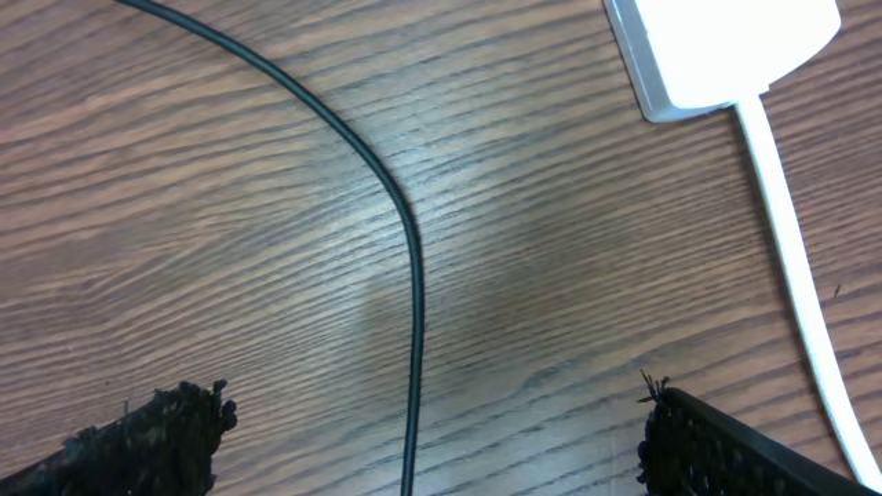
> Robot self-check: advance 4.6 inches in gripper direction; still short of the white adapter at (709, 48)? (Y/N)
N
> lateral delta fingertips to the white adapter at (709, 48)
[inches] Just the number. Positive means right.
+3.6
> Along the gripper frame's vertical axis, how far is the white adapter at (709, 48) from where the gripper points in inches? Just the number. Count down as positive.
-2.7
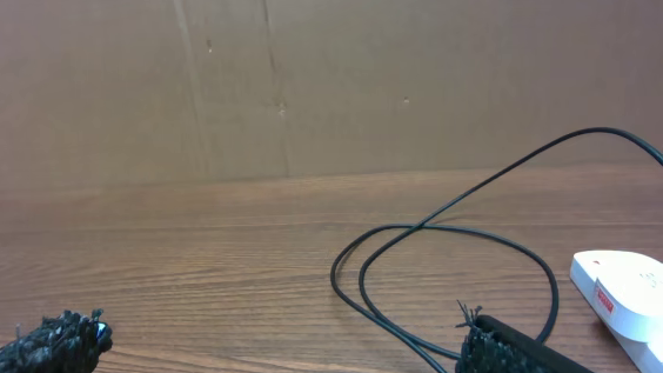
> Robot self-check: advance 10 inches in gripper direction; still short of the white adapter? (Y/N)
N
> lateral delta fingertips to the white adapter
[inches] Just the number. Count right as positive.
+9.5
